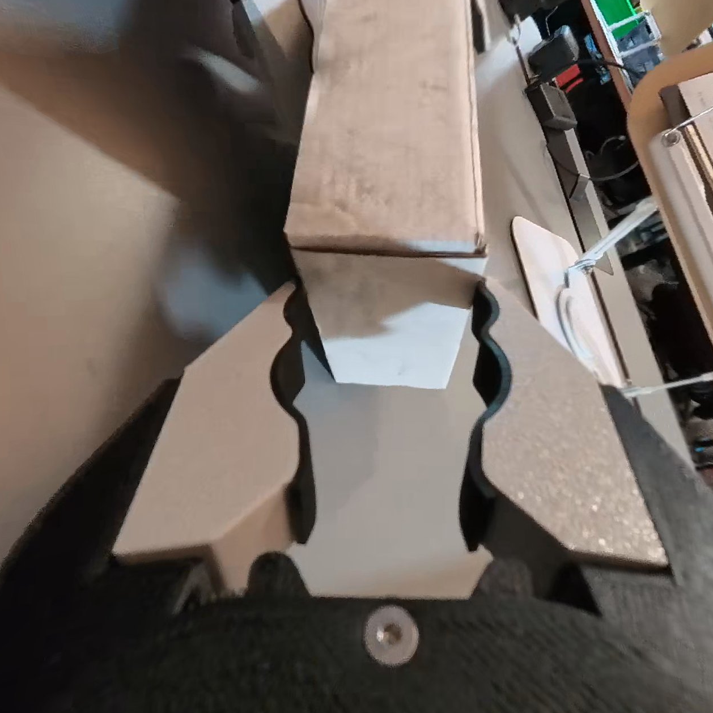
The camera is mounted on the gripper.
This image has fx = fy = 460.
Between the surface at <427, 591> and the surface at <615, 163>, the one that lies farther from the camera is the surface at <615, 163>.
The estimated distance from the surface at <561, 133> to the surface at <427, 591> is 700 mm.
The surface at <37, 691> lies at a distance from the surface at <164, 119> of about 196 mm.
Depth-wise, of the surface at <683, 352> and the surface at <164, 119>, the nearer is the surface at <164, 119>.
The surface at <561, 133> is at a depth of 662 mm.
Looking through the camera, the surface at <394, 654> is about 55 mm away.
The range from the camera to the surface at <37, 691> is 55 mm.
